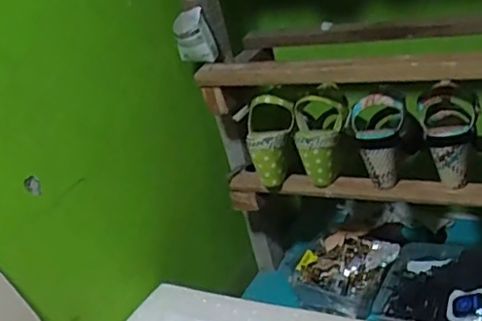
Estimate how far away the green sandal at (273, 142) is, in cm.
91.7
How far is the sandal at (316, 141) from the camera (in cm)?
89.7
